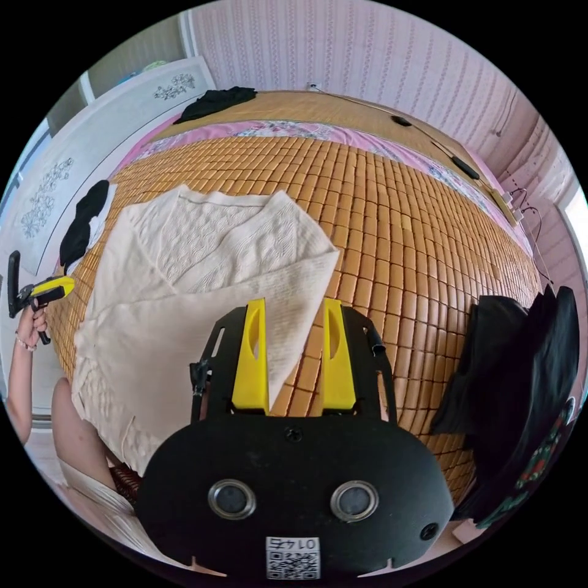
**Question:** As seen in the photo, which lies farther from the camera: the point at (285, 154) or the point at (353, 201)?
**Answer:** point at (285, 154)

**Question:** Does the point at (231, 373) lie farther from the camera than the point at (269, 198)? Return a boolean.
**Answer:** false

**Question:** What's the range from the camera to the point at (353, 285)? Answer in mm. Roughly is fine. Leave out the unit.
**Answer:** 217

